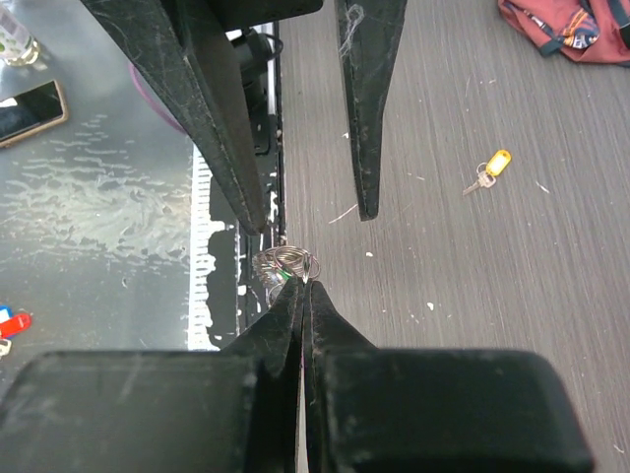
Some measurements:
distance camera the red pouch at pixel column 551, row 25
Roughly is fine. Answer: 23 in
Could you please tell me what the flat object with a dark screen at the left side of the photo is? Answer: A smartphone
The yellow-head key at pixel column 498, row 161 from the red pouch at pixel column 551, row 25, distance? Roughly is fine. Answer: 9 in
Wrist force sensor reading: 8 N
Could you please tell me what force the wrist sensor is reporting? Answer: 8 N
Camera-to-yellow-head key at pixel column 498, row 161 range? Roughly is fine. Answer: 22 in
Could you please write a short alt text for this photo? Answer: A robot gripper's dark jaws reach over the edge of a shiny table, with a few small items on the table and on the floor below.
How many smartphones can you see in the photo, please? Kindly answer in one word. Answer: One
